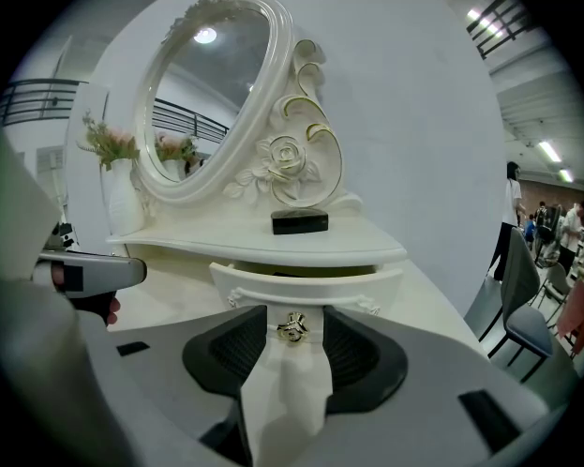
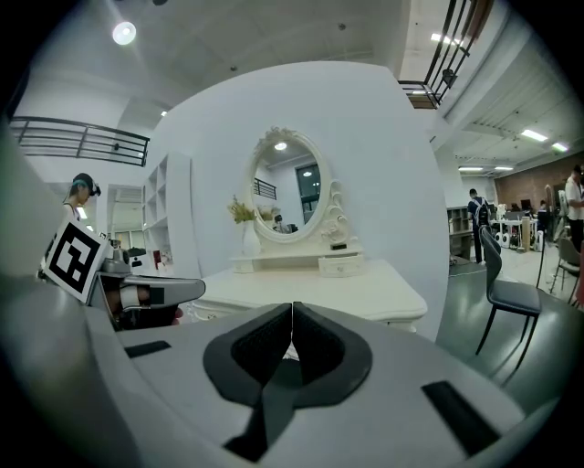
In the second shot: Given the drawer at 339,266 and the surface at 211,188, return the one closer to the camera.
the drawer at 339,266

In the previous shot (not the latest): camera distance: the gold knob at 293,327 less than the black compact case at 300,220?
yes

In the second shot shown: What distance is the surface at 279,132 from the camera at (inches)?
about 28.0 inches

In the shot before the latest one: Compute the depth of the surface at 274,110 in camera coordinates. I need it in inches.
about 7.2 inches

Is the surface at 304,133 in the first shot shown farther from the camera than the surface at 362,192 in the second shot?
no

